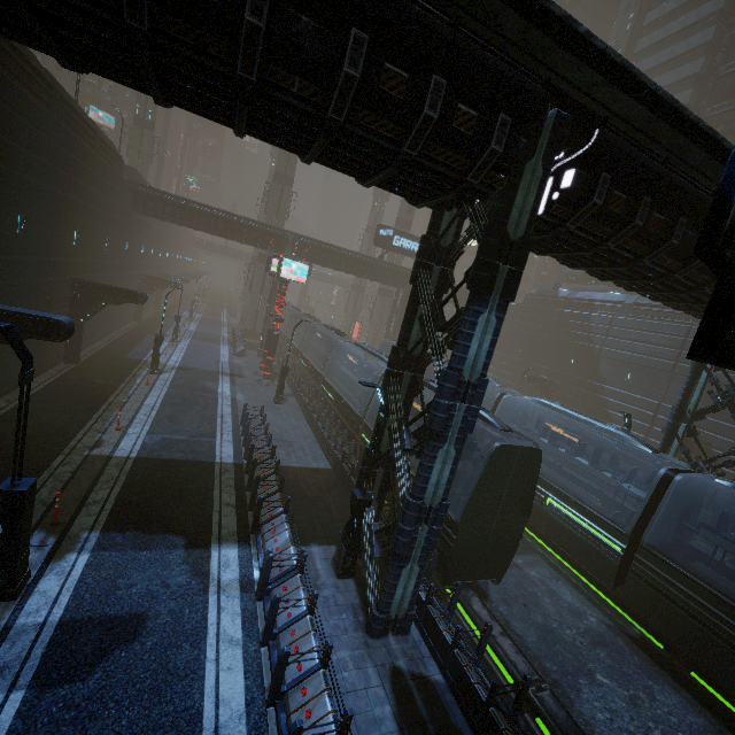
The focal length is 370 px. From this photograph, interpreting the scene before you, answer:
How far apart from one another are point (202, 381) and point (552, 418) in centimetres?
3194

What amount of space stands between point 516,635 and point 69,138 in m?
27.2

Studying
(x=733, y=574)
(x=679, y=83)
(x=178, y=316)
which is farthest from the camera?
(x=679, y=83)

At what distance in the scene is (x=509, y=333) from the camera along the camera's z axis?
43344 mm

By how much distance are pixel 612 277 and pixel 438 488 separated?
8152mm

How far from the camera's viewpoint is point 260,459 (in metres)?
14.9

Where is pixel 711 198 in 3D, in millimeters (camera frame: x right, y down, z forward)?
(7787, -3835, 8320)

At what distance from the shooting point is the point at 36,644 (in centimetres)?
688

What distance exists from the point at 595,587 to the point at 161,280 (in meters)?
41.6

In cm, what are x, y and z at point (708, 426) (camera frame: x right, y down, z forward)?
(2328, 404, 2512)

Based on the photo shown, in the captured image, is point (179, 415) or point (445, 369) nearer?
point (445, 369)

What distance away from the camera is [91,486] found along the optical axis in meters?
11.6

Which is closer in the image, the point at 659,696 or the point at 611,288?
the point at 659,696

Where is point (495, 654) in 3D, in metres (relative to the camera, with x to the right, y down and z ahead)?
(3.56, 7.97, 10.23)

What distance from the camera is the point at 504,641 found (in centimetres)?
1016

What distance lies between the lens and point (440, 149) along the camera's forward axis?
6277 millimetres

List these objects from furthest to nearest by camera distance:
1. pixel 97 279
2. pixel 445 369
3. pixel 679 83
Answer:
pixel 679 83
pixel 97 279
pixel 445 369

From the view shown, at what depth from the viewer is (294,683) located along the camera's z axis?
6.87m

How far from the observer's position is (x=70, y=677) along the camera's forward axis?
652cm

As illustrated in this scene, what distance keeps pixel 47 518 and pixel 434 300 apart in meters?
11.7

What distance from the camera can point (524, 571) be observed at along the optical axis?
1477 cm

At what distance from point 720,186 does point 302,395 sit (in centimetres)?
2301

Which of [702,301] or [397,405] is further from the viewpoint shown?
[702,301]
